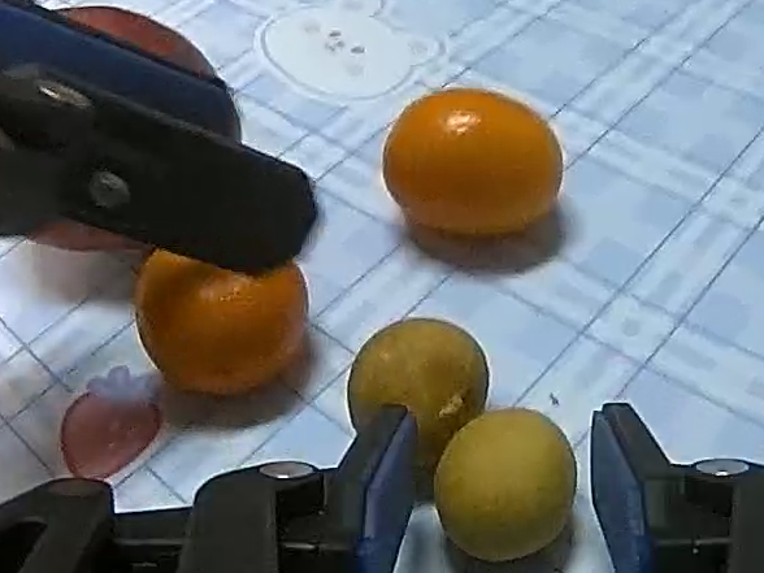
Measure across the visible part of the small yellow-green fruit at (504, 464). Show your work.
Actual span ≈ 2.8 cm
Edge pixels: (504, 407), (504, 564)
Span in the image = 564 − 407 = 157 px
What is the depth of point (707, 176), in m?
0.245
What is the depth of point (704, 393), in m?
0.194
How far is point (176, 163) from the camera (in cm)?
12.0
